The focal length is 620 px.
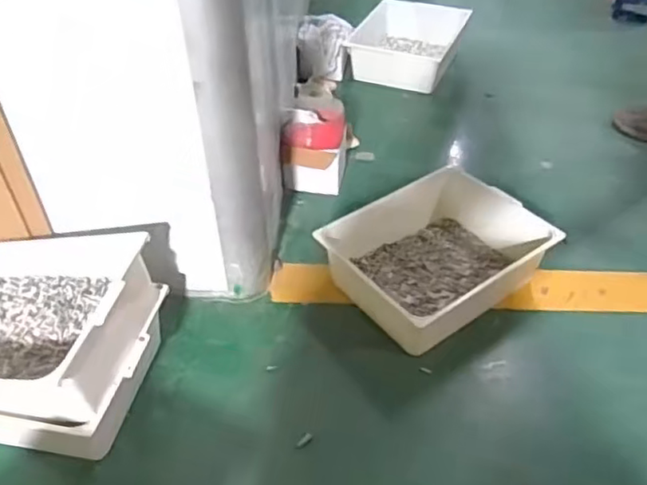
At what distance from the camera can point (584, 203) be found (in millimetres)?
1322

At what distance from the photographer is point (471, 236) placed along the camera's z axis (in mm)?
1265

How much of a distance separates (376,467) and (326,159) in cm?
66.1

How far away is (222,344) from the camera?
1.084m

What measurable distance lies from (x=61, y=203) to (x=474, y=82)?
1242 millimetres

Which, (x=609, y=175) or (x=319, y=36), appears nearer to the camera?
(x=609, y=175)

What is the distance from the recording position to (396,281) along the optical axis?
1.173 meters

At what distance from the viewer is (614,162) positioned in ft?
4.628

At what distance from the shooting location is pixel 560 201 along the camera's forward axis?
1347 millimetres

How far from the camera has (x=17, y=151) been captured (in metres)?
0.970

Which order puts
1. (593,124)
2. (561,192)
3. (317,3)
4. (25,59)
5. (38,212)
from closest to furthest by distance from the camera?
(25,59) < (38,212) < (561,192) < (593,124) < (317,3)

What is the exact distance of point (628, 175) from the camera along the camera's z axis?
136.9 cm

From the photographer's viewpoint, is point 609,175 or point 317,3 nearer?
point 609,175

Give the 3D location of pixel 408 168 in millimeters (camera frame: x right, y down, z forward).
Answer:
(211, -182, 1524)

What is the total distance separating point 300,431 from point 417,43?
1.370 metres

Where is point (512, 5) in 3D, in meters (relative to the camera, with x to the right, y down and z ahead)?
(0.650, -0.816, 2.120)

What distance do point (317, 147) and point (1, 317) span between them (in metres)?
0.697

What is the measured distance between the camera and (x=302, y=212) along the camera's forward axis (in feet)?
4.423

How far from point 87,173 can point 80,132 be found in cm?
7.4

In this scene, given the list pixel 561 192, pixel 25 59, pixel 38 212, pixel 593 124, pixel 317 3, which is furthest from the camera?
pixel 317 3

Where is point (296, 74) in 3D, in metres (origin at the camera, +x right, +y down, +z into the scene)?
(-0.076, -0.471, 1.731)

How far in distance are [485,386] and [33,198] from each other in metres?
0.804

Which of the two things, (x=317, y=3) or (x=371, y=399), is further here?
(x=317, y=3)
